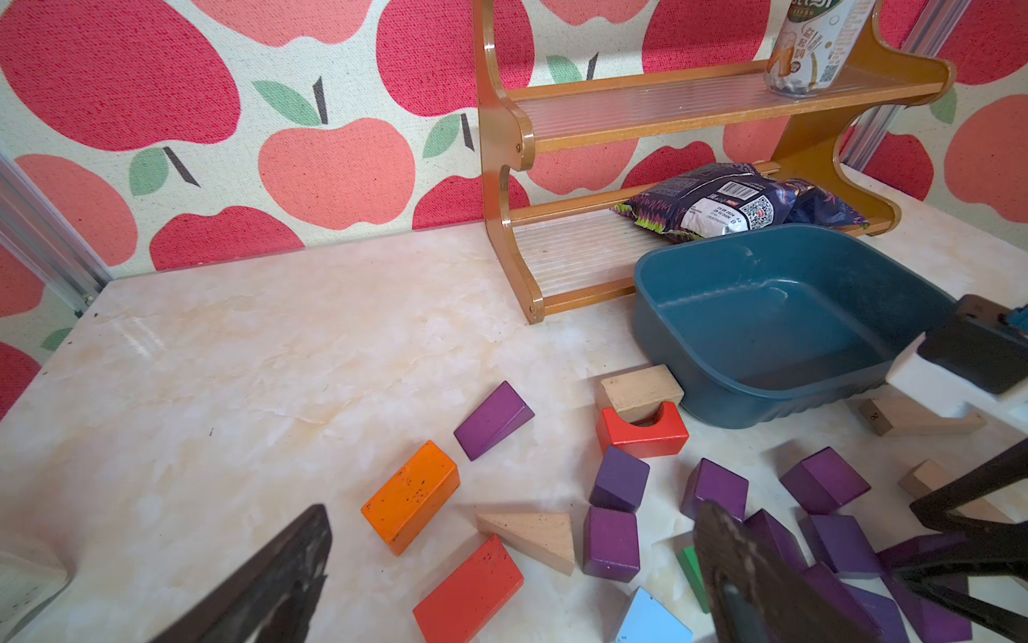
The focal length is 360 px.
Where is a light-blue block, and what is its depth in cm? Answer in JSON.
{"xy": [651, 617], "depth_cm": 18.9}
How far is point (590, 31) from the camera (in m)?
0.451
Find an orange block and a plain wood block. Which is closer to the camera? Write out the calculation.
Orange block: pixel (423, 485), depth: about 23.8 cm
Plain wood block: pixel (637, 391), depth: about 28.5 cm
Comparison: 23.8 < 28.5
Closer to the camera: orange block
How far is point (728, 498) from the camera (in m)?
0.230
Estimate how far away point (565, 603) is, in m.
0.218
